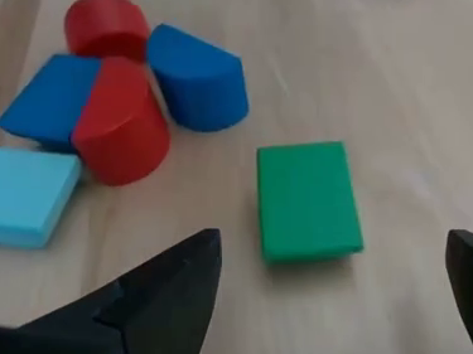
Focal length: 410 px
Moving the flat green rectangular wooden block located at (x=308, y=200) toward the cyan square block located at (x=11, y=197): is that a move to the left or to the right in this view?
left

Would the blue half-round block located at (x=198, y=77) be described as being to the right of the gripper?
No

The flat green rectangular wooden block located at (x=308, y=200) stays where it is. Does the red cylinder block located at (x=121, y=121) need to be moved left or right to reach it?
right

Image-space vertical direction needed to move the red cylinder block located at (x=121, y=121) onto the flat green rectangular wooden block located at (x=308, y=200): up or down?
down

Down or up: in the picture, where is the blue half-round block located at (x=198, y=77) compared with the cyan square block located at (x=11, y=197)?
up

